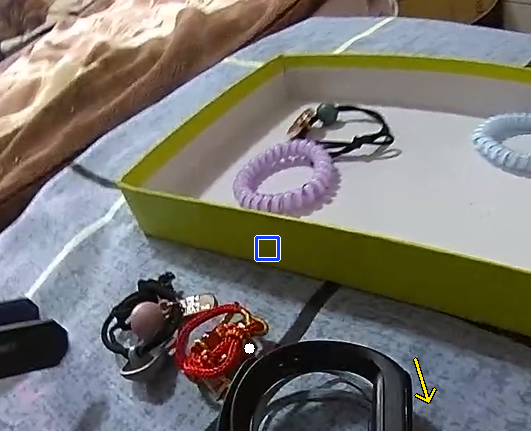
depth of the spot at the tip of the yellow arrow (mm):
135
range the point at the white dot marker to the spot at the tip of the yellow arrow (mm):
65
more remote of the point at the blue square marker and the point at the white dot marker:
point at the blue square marker
